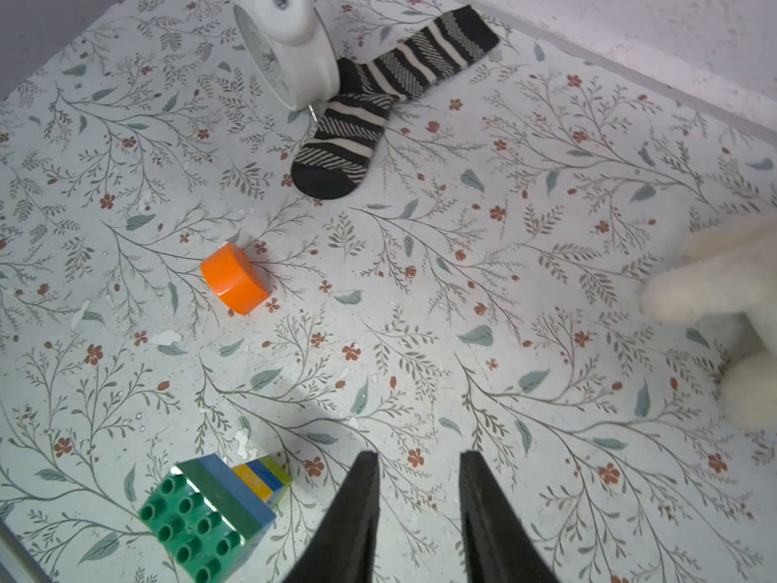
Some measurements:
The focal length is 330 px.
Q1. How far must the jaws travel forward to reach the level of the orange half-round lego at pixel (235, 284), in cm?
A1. 20.9 cm

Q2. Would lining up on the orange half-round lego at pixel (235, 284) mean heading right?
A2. nope

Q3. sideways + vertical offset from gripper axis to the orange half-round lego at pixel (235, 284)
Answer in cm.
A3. 17.3 cm left, 4.7 cm down

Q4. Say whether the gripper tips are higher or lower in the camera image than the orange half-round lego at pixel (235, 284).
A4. lower

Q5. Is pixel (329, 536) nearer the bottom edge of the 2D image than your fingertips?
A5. yep

